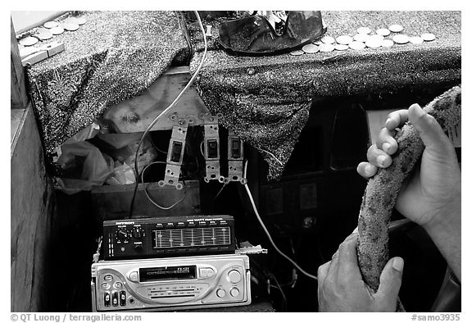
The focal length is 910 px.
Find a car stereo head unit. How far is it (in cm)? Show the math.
Location: (170, 284)
Edges: (92, 287), (249, 279)
Span in pixels = sqrt((249 - 92)^2 + (287 - 279)^2) = 157 px
Physical span ≈ 18.5 cm
Distance from the camera = focal length * physical span / span in pixels = 910 * 18.5 / 157 = 107.2 cm
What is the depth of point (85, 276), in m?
1.161
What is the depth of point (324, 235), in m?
1.338
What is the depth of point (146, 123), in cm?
116.5
